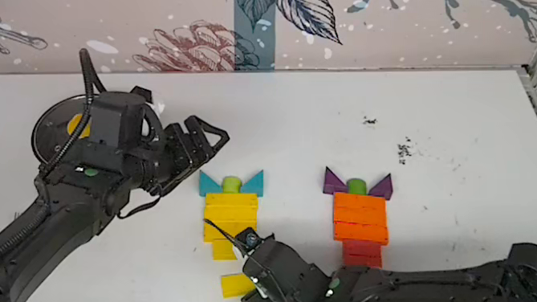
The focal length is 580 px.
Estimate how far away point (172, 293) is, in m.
0.921
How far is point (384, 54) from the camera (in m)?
1.246
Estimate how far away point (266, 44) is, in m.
1.226
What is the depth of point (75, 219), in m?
0.588
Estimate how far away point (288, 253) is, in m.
0.712
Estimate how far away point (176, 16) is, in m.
1.171
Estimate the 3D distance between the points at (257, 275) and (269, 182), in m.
0.353
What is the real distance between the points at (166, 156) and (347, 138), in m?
0.468
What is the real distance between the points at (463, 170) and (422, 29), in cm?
31.1
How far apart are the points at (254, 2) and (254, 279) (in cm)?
61.0
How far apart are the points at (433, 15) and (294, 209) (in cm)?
49.3
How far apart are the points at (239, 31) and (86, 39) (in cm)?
32.0
